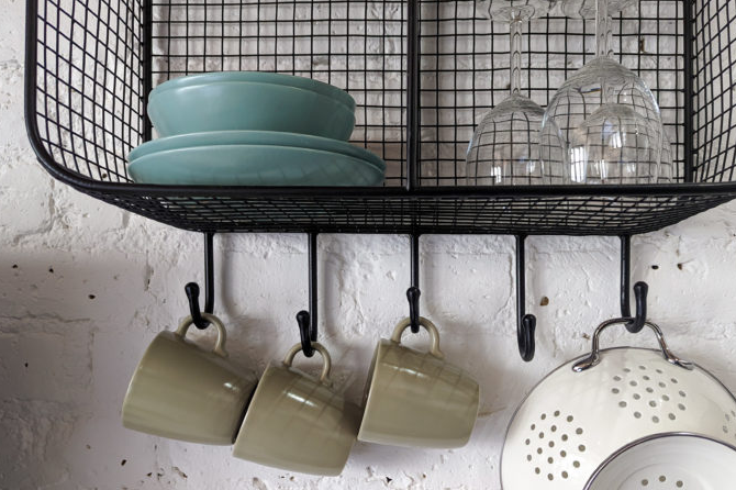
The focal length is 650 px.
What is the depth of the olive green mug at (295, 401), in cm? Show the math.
Edge pixels: (297, 343), (297, 473)
Real size: about 14.7 cm
Size in pixels = 473 - 343 = 130 px
Depth = focal length * real size / size in pixels = 650 * 14.7 / 130 = 73.5 cm
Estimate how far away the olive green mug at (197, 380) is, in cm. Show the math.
Edge pixels: (129, 383), (256, 382)
Real size: about 14.5 cm
Size in pixels = sqrt((256 - 129)^2 + (383 - 382)^2) = 127 px
Depth = focal length * real size / size in pixels = 650 * 14.5 / 127 = 74.2 cm
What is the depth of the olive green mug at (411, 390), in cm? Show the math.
Edge pixels: (421, 316), (421, 447)
Real size: about 14.6 cm
Size in pixels = 447 - 316 = 131 px
Depth = focal length * real size / size in pixels = 650 * 14.6 / 131 = 72.4 cm
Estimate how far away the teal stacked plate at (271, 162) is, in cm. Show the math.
Edge pixels: (128, 159), (382, 159)
Real size: about 22.8 cm
Size in pixels = 382 - 128 = 254 px
Depth = focal length * real size / size in pixels = 650 * 22.8 / 254 = 58.3 cm
